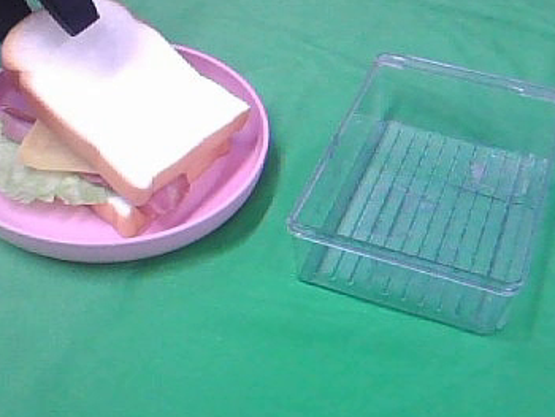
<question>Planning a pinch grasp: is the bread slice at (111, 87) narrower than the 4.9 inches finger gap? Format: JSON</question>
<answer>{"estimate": true}</answer>
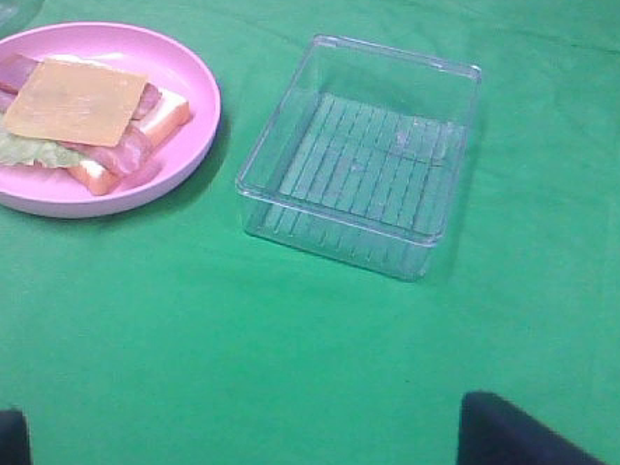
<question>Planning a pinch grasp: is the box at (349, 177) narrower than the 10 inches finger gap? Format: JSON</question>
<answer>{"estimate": true}</answer>
